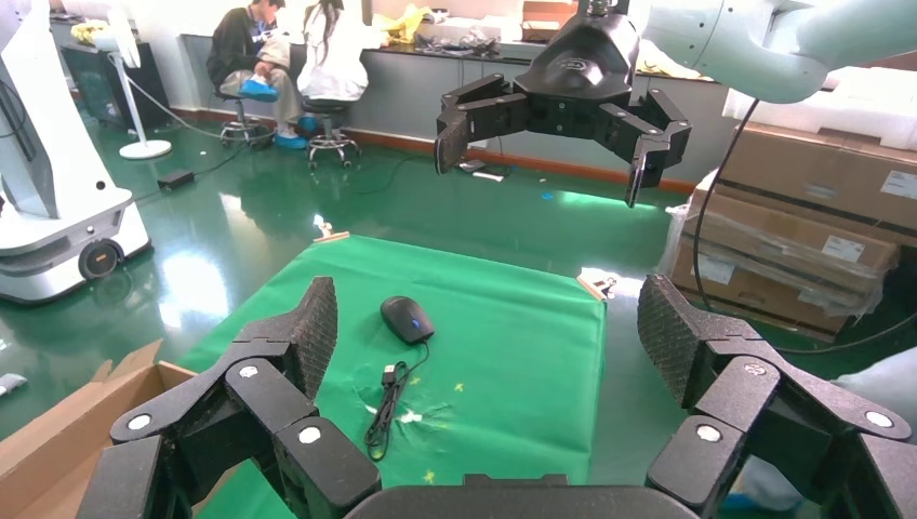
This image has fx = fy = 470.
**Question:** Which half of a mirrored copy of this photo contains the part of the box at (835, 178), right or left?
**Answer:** Left

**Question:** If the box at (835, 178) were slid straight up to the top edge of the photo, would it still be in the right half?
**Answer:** Yes

